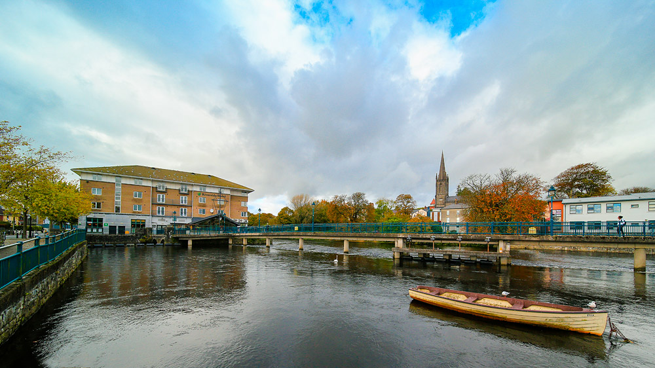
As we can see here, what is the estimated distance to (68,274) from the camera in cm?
1956

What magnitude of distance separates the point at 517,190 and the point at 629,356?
1622 inches

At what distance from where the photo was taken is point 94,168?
57.0 m

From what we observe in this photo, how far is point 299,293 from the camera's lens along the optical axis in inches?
653

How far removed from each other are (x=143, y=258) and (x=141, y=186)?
32.8m

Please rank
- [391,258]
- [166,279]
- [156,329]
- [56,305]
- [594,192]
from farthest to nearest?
[594,192], [391,258], [166,279], [56,305], [156,329]

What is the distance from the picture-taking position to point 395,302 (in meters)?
14.5

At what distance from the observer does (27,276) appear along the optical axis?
10.6 meters

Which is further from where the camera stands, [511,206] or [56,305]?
[511,206]

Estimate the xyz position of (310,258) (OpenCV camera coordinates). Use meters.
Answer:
(-1.88, 8.45, 33.97)

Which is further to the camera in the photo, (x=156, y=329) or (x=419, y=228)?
(x=419, y=228)

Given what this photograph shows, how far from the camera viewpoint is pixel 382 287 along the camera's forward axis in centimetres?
1812

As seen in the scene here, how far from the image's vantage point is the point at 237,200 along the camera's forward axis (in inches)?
2820

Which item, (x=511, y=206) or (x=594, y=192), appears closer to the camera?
(x=511, y=206)

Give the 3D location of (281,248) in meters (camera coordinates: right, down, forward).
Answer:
(-7.59, 10.76, 50.28)

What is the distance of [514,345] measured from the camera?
31.2ft

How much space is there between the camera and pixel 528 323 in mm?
10789

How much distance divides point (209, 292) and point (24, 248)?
8.31m

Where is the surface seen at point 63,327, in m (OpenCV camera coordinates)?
(-9.37, 5.11, 10.72)

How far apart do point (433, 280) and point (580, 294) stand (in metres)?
7.68

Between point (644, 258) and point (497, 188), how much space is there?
2233 centimetres

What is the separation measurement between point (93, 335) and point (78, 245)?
22156 mm

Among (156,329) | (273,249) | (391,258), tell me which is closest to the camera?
(156,329)
